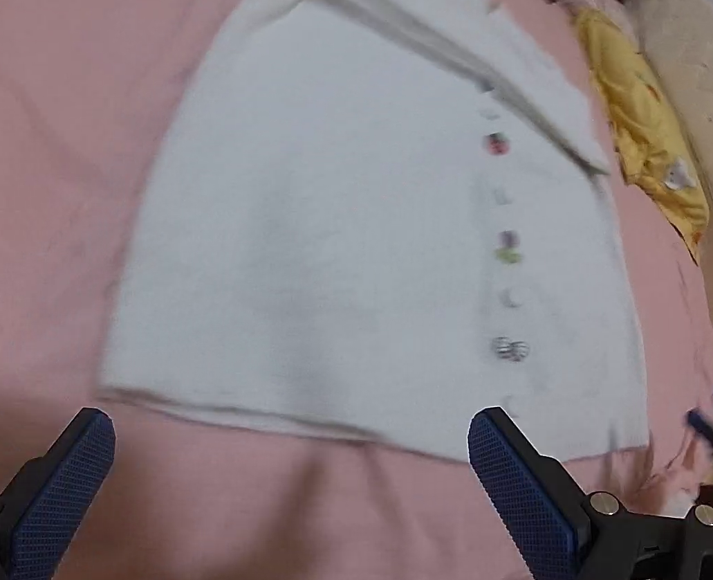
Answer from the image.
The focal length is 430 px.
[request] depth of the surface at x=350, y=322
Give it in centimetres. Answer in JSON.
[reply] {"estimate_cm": 20.1}
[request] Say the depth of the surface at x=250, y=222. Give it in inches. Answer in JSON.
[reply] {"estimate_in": 7.3}
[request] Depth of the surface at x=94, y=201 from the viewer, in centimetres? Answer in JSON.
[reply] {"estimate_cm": 15.6}
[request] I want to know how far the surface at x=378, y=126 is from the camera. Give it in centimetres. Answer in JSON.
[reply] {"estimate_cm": 26.8}
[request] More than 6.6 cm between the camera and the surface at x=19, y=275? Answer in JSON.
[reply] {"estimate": true}
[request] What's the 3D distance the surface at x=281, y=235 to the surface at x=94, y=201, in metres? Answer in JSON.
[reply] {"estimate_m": 0.087}
